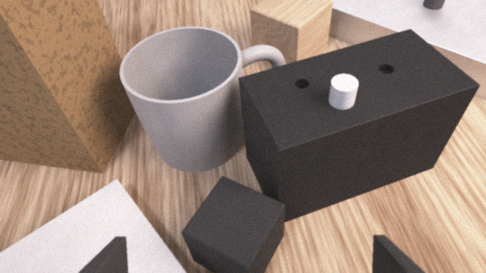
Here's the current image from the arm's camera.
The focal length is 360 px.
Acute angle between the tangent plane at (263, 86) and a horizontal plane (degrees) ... 0
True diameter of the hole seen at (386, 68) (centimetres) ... 0.8
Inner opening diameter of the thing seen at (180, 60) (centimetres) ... 6.7
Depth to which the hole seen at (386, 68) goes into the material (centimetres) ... 0.4
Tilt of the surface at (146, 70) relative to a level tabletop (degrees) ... 88
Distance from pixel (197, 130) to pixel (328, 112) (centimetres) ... 7.6
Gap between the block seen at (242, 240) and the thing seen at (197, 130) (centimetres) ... 3.0
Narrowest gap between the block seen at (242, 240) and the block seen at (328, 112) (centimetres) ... 0.5
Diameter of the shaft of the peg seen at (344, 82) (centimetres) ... 1.2
